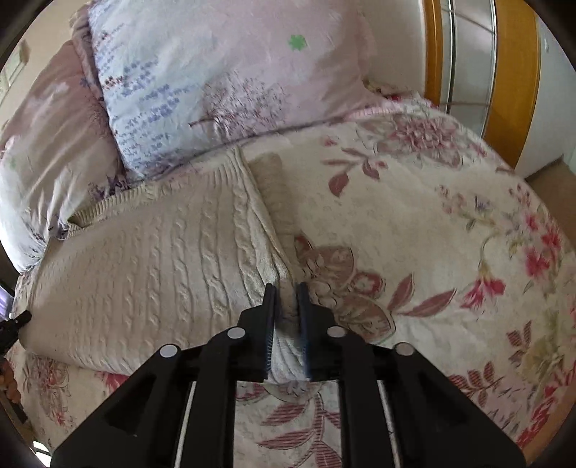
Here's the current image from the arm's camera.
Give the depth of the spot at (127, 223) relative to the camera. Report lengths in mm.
Approximately 208 millimeters.
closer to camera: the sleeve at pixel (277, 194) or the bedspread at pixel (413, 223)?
Closer: the bedspread
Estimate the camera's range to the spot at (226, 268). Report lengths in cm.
About 14.5 centimeters from the camera.
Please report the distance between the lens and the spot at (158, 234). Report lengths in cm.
18.0 centimeters from the camera.
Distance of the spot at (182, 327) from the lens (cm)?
Approximately 13.0 centimeters.
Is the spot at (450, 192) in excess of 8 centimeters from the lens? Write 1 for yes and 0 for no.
1
